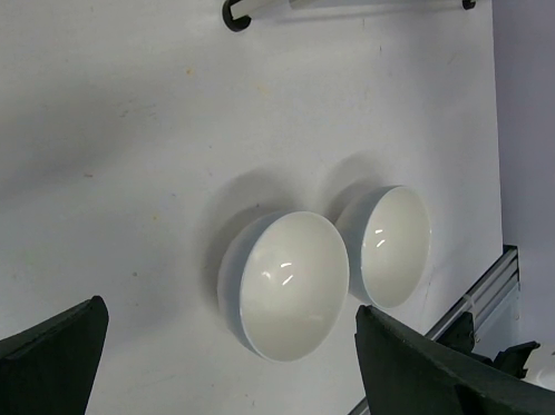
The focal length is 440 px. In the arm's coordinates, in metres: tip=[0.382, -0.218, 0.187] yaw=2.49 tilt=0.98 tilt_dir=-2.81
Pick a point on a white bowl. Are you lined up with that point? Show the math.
White bowl: pixel (284, 274)
Going straight down, the gripper lands at: (69, 261)
Gap right in the picture ≈ 0.178 m
Gap up in the picture ≈ -0.022 m
Picture right, in the arm's axes = (cos(yaw), sin(yaw)) = (cos(2.49), sin(2.49)) = (-0.795, 0.606)
Picture up, in the arm's axes = (-sin(yaw), cos(yaw)) = (-0.606, -0.795)
Move = gap right × picture right + gap up × picture up = 0.178 × (-0.795, 0.606) + (-0.022) × (-0.606, -0.795) = (-0.128, 0.125) m
Goal = tip + move = (0.382, -0.218) + (-0.128, 0.125) = (0.254, -0.093) m
Distance to move = √((-0.128)² + 0.125²) = 0.179 m
Lined up (within 0.02 m)? 0.179 ≥ 0.02, so no
